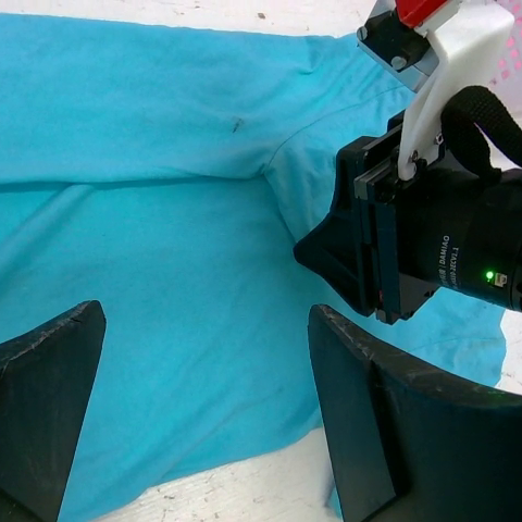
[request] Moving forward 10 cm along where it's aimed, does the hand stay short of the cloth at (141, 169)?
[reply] yes
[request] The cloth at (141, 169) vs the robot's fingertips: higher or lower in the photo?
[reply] In the photo, the cloth at (141, 169) appears higher than the robot's fingertips.
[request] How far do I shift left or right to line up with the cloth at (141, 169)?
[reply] Close to 4.5 cm left.
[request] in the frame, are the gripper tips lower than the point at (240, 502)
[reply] No.
